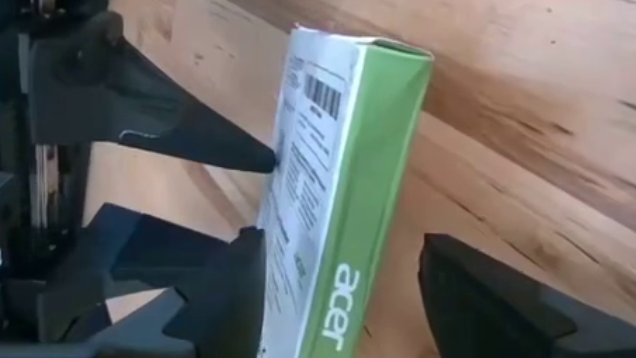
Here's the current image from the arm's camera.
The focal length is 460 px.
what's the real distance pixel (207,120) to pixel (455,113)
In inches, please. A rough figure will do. 3 inches.
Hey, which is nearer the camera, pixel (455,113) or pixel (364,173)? Pixel (364,173).
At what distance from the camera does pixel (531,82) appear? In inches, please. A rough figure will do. 4 inches.
